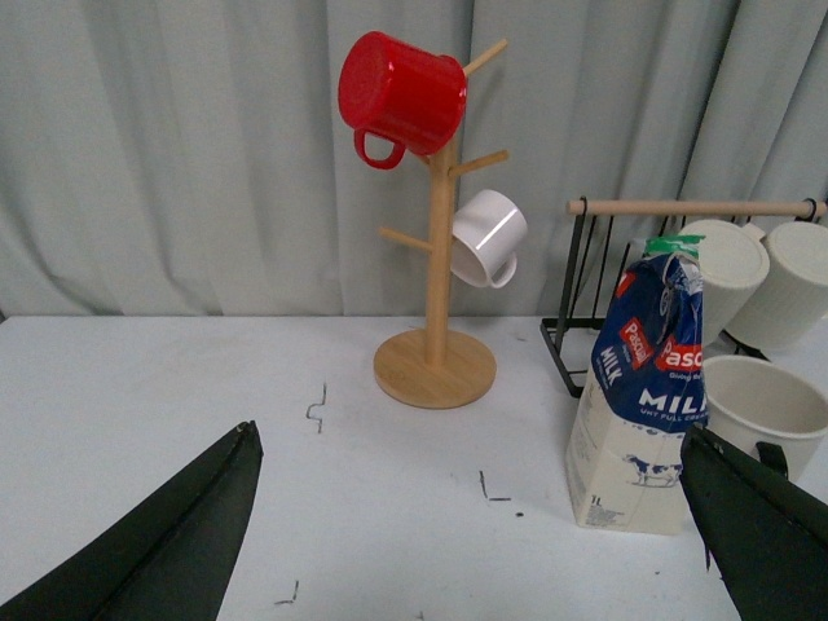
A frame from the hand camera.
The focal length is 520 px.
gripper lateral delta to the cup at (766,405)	right: 282 mm
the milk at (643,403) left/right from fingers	right: 129 mm
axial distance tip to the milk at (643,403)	163 mm
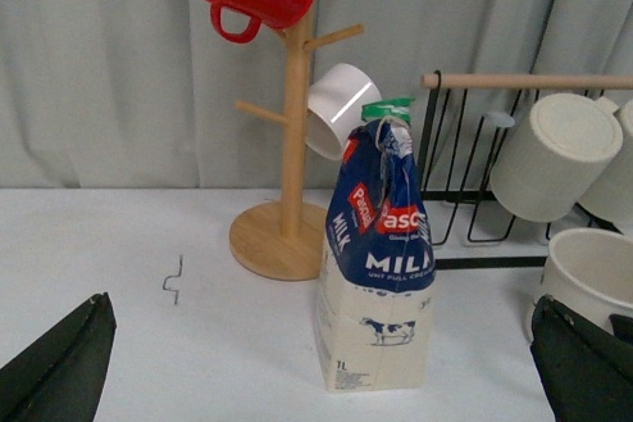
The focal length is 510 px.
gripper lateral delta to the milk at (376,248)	right: 58 mm
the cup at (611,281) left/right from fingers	right: 282 mm
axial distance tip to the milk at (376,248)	175 mm
